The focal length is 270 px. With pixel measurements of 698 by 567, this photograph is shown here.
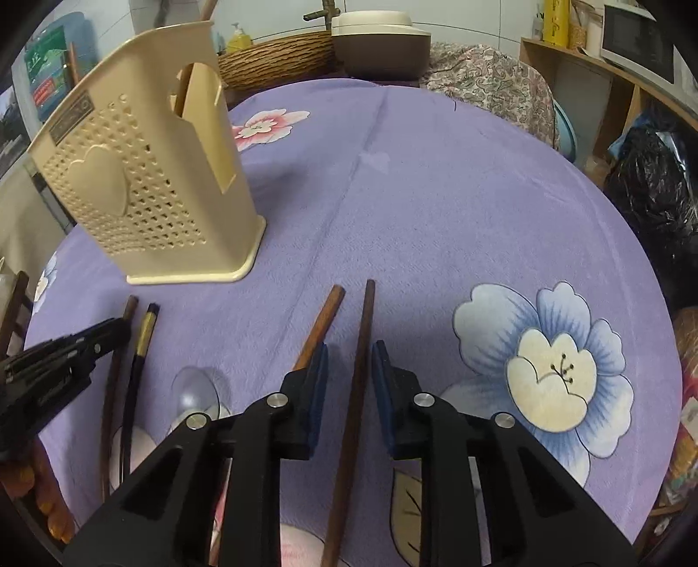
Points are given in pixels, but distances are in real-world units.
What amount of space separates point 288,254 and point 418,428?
136mm

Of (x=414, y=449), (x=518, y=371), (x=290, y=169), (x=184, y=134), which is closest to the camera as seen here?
(x=414, y=449)

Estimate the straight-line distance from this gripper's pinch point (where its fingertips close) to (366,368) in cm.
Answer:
1.0

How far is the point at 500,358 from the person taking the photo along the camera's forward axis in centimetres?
11.9

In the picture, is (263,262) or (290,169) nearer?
(263,262)

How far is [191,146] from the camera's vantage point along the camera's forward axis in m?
0.098

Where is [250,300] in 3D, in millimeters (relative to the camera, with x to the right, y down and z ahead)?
(-60, 12, 155)

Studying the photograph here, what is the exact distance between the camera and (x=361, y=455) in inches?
3.97

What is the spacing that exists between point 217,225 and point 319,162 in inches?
5.61

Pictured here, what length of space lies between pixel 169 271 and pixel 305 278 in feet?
0.338

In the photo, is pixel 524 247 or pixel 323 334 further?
pixel 524 247

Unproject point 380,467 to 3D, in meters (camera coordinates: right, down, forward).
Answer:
(0.013, 0.081, 0.097)

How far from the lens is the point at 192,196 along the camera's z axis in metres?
0.113

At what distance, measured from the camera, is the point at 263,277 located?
165mm

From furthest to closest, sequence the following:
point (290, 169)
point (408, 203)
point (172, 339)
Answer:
1. point (290, 169)
2. point (408, 203)
3. point (172, 339)

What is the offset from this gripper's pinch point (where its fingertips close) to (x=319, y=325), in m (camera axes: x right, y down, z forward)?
(-0.016, -0.014, 0.009)

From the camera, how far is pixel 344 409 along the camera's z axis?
0.375 ft

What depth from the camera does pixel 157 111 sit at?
0.072 metres

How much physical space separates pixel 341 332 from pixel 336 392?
0.032 metres

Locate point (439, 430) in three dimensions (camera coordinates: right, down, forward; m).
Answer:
(0.024, 0.039, 0.060)

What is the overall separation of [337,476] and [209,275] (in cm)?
14.5

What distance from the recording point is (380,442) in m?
0.104

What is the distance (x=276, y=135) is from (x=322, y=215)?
18.6cm

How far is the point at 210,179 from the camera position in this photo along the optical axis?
0.118 m

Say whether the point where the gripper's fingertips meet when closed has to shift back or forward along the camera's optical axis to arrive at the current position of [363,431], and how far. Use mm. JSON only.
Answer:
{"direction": "back", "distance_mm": 22}

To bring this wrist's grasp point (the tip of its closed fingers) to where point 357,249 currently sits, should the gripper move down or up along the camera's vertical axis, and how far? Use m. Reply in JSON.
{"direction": "up", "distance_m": 0.057}
